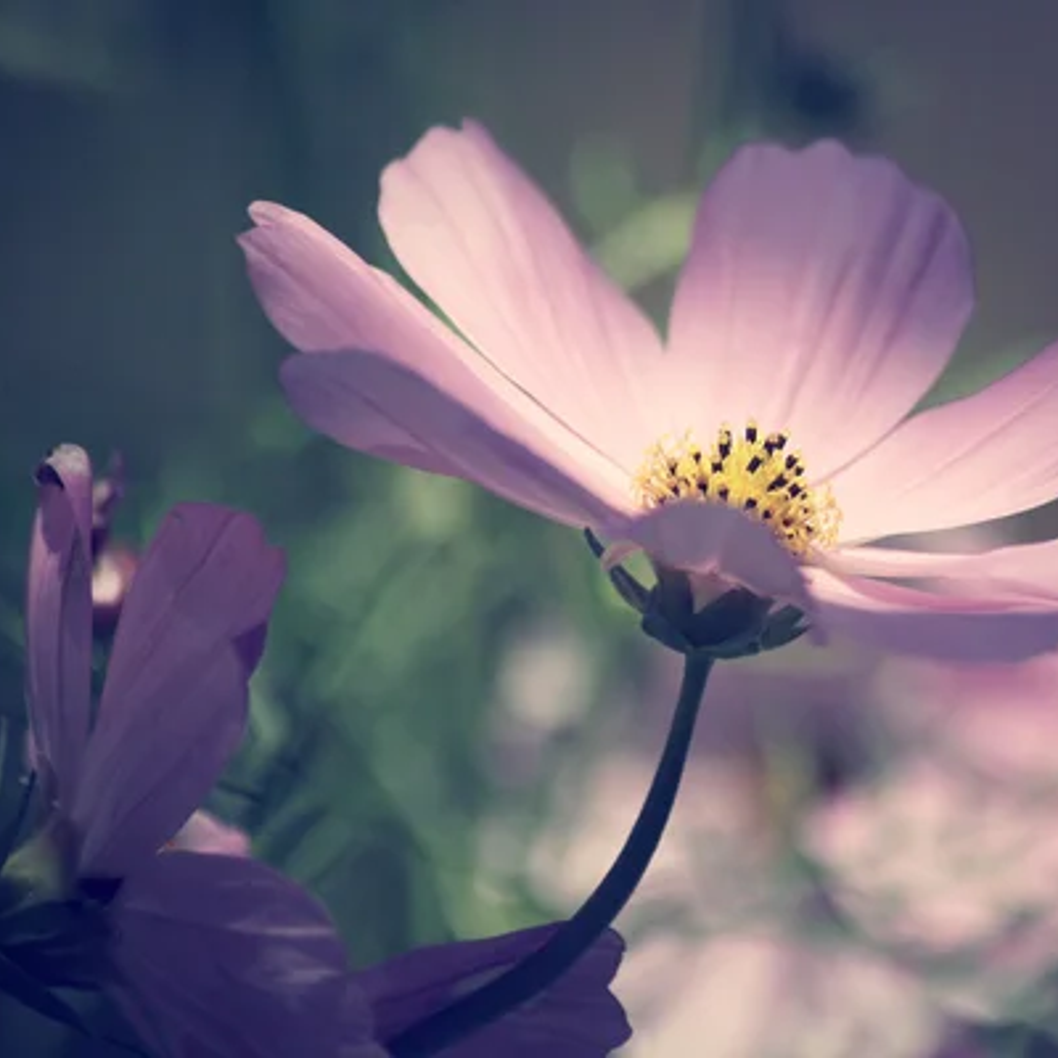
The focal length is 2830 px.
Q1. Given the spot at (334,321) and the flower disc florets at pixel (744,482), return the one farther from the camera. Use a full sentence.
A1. Between the spot at (334,321) and the flower disc florets at pixel (744,482), the more distant from the lens is the flower disc florets at pixel (744,482).

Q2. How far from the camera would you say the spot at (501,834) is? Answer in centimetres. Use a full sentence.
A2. Seen from the camera, the spot at (501,834) lies at a depth of 26.0 cm.

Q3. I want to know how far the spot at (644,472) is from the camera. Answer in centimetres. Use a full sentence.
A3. In camera coordinates, the spot at (644,472) has a depth of 21.1 cm.

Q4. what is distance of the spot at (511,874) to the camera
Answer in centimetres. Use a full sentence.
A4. In this image, the depth of the spot at (511,874) is roughly 25.2 cm.

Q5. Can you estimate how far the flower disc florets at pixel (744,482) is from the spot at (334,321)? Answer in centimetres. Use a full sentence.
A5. distance from the spot at (334,321) to the flower disc florets at pixel (744,482) is roughly 5.4 cm

